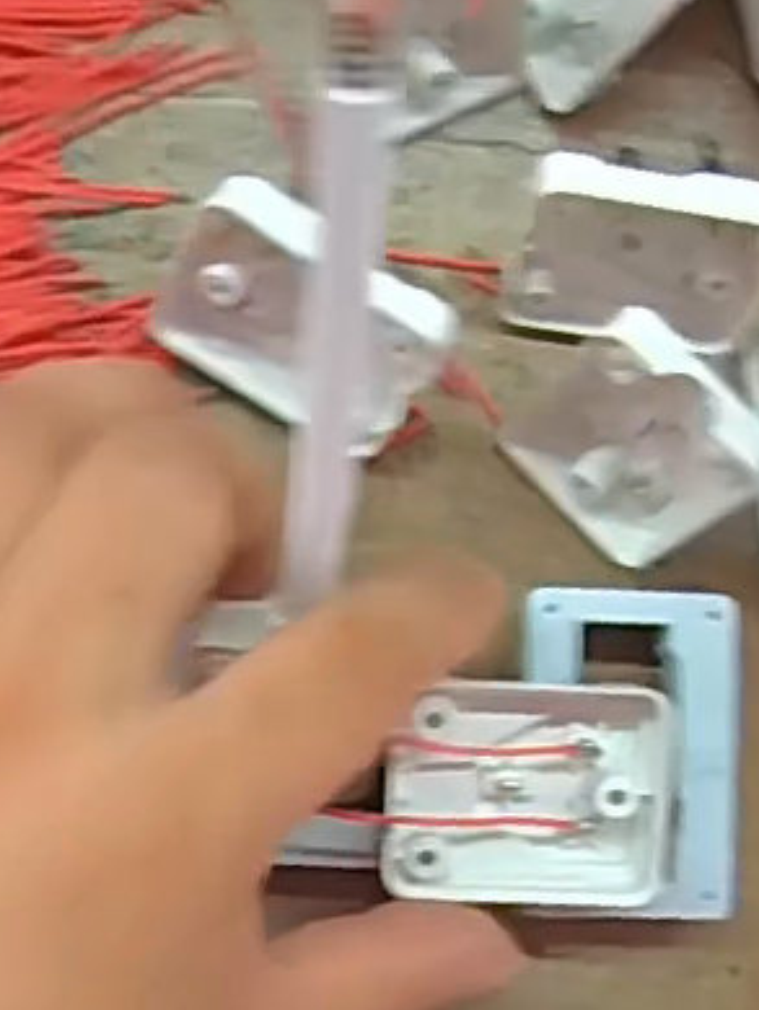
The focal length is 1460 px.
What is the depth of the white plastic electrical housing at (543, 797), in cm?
25.9
